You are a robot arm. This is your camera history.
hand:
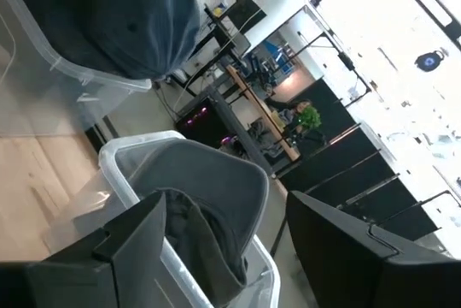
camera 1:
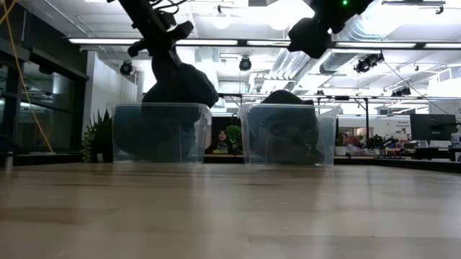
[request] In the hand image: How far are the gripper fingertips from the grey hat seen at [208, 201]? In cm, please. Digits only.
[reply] 25
